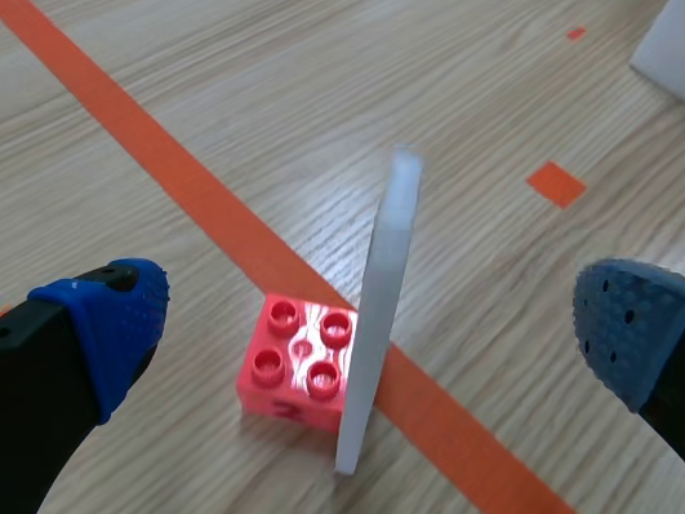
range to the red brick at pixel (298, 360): 143 millimeters.
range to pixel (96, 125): 225 millimeters.
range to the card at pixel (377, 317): 87 millimeters.
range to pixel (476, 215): 204 millimeters.
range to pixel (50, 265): 182 millimeters.
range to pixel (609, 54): 272 millimeters.
